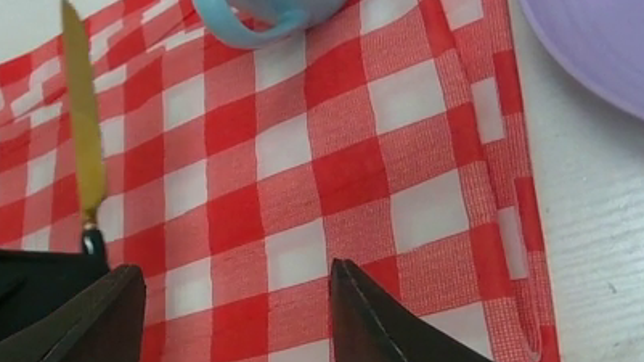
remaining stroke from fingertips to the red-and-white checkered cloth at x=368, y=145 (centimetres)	11.7
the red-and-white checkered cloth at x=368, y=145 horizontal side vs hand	right
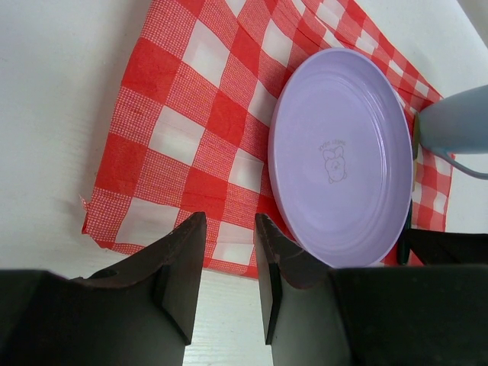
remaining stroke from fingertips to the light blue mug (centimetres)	19.7
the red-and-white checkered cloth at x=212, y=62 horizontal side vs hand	left
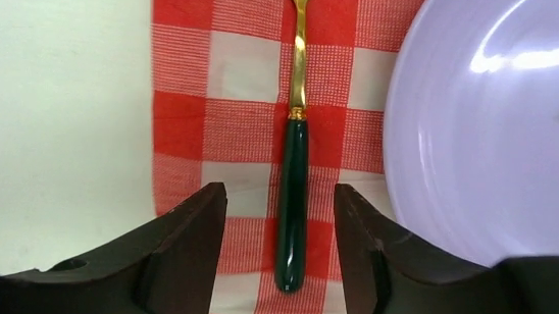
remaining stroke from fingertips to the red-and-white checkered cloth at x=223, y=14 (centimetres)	6.1
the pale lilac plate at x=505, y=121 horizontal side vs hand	right
